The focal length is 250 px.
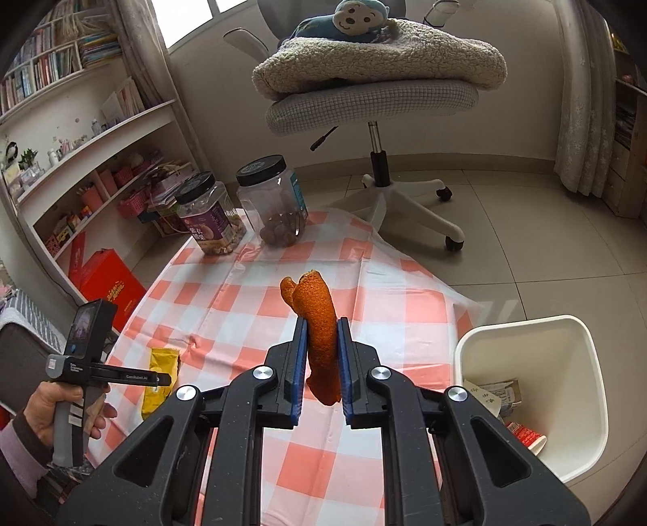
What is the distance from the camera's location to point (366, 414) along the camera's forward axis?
0.06 meters

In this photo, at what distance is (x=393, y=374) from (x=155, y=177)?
146.1cm

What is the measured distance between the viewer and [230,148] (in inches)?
49.52

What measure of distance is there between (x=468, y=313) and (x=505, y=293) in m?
0.35

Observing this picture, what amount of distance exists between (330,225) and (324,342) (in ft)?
1.35

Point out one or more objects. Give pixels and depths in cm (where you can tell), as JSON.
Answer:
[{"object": "white bin", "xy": [582, 340]}, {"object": "office chair", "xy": [375, 101], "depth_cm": 36.9}, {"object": "table", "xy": [242, 323], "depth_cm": 36.6}, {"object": "red-and-white wrapper", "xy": [525, 436]}]

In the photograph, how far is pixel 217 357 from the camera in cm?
32.8

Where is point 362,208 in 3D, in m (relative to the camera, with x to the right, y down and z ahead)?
(0.131, -0.186, 0.809)

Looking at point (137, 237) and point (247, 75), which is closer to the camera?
point (247, 75)

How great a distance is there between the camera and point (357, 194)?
2.678 feet

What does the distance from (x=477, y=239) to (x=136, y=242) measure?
1.79 m

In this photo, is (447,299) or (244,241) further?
(244,241)

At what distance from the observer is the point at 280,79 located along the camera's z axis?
0.39 metres

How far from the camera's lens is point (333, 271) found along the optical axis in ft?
1.30

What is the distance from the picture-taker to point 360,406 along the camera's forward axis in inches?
2.49

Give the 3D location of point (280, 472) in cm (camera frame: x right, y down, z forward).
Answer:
(-4.6, 22.3, 19.6)

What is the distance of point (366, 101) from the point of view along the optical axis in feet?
1.22

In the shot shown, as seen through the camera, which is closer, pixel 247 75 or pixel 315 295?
pixel 315 295
